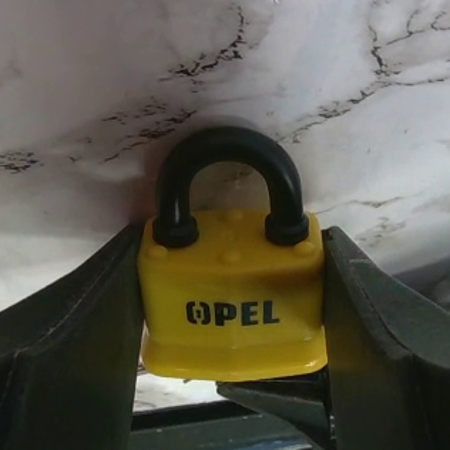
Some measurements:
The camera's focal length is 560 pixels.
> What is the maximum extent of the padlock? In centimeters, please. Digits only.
6.1
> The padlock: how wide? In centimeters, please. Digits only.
4.2
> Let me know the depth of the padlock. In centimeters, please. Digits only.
12.5
